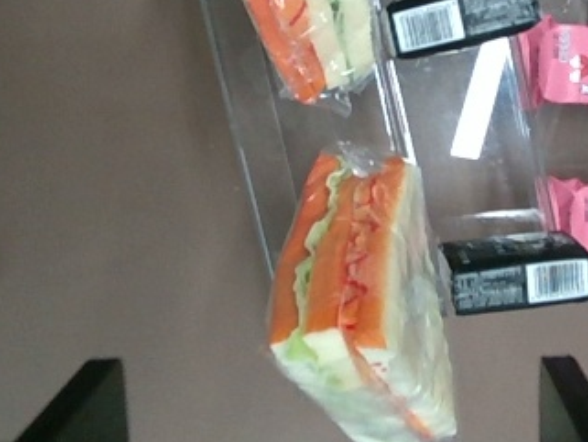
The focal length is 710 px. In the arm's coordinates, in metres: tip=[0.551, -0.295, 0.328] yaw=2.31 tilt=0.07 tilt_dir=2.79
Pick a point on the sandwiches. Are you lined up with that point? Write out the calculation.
Sandwiches: pixel (359, 296)
Going straight down, the gripper lands at: (342, 224)
Error right in the picture ≈ 0.006 m
Error up in the picture ≈ -0.017 m
Picture right, in the arm's axes = (cos(yaw), sin(yaw)) = (cos(2.31), sin(2.31)) = (-0.674, 0.739)
Picture up, in the arm's axes = (-sin(yaw), cos(yaw)) = (-0.739, -0.674)
Move = error right × picture right + error up × picture up = 0.006 × (-0.674, 0.739) + (-0.017) × (-0.739, -0.674) = (0.009, 0.016) m
Target = tip + move = (0.551, -0.295) + (0.009, 0.016) = (0.560, -0.279) m
Distance to move = √(0.009² + 0.016²) = 0.018 m
Lined up (within 0.02 m)? 0.018 < 0.02, so yes
